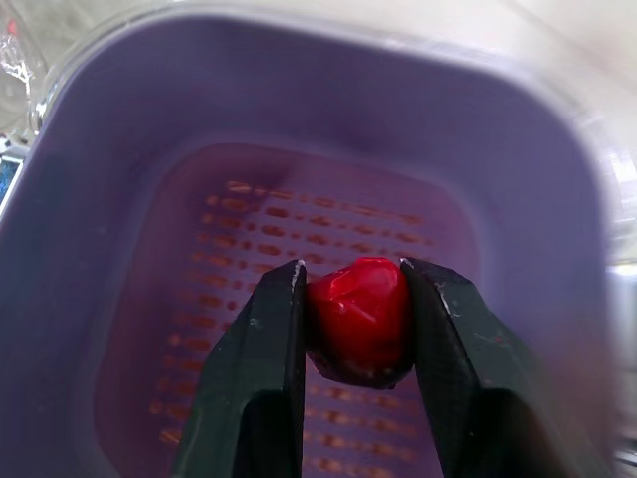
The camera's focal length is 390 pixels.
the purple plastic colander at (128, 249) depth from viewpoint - 0.148 m
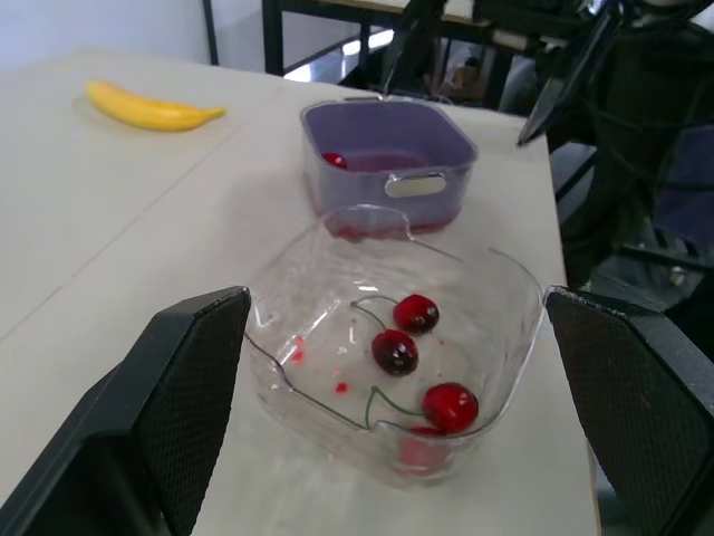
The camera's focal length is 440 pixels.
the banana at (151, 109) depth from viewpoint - 0.523 m
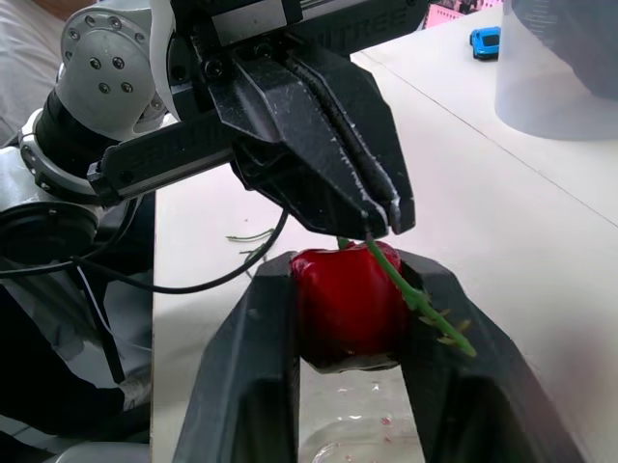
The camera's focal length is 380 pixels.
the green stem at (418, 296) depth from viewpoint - 0.069 m
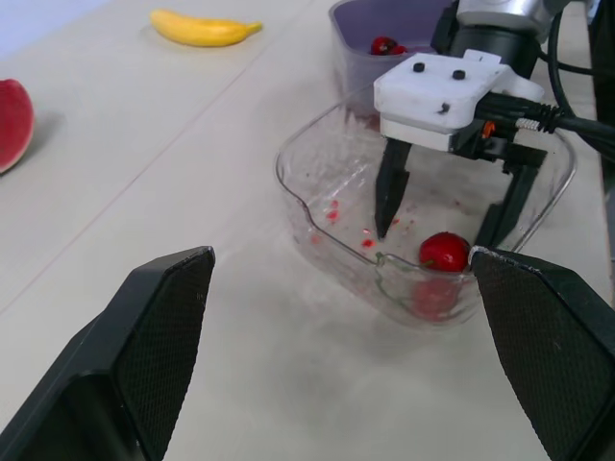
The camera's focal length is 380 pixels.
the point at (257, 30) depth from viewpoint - 0.545 m
